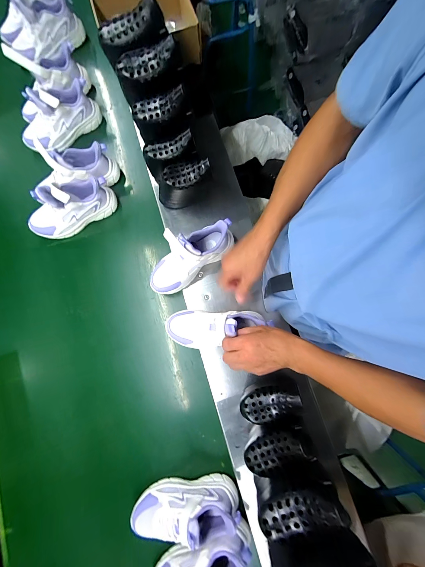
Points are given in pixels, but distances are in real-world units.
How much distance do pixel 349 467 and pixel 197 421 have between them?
113.9 centimetres

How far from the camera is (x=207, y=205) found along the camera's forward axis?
2.171ft

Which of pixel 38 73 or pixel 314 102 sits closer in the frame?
pixel 38 73

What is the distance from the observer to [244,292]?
450 millimetres

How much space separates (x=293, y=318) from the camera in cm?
48.2

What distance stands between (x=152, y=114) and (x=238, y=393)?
26.77 inches

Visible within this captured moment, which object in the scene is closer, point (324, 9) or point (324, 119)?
point (324, 119)

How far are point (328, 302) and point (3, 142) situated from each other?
3.505 feet

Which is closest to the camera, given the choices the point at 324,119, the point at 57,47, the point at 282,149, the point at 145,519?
the point at 324,119

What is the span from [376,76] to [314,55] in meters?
1.434

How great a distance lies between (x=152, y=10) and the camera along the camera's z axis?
1.592ft

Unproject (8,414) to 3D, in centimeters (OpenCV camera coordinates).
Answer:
(-51.3, 32.9, 58.7)

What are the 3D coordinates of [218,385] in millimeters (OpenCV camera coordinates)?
(16, 251, 574)

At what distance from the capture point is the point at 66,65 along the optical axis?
680mm

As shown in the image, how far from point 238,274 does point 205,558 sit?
57.5cm

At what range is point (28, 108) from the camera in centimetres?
68.2

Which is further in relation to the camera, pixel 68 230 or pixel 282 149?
pixel 282 149

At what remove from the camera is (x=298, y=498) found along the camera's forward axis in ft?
1.239

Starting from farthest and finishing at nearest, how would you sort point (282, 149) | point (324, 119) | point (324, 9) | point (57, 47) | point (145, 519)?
point (324, 9)
point (282, 149)
point (57, 47)
point (145, 519)
point (324, 119)

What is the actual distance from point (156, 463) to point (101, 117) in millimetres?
988

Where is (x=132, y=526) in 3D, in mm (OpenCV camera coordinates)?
(-173, 528, 507)

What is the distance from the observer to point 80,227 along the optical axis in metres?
0.663

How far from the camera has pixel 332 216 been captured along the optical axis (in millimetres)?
283
